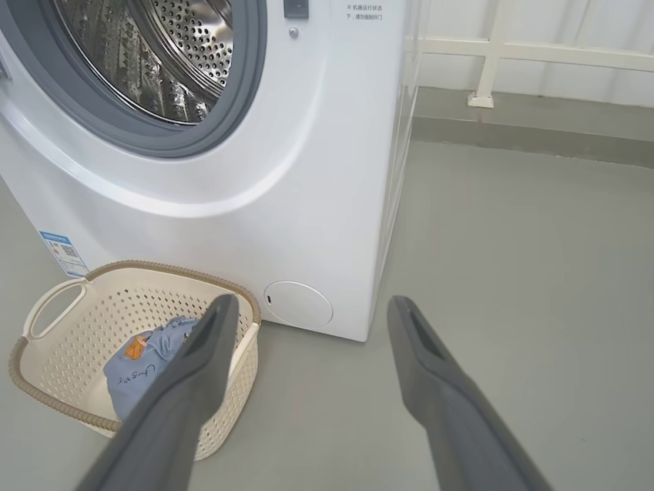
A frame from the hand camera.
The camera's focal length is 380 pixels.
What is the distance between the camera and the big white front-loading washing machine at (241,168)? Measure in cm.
around 45.7 centimetres

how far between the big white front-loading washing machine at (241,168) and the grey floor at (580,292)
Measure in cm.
around 63.6 centimetres

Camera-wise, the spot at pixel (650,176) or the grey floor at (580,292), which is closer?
the grey floor at (580,292)

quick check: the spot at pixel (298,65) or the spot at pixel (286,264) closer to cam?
the spot at pixel (298,65)

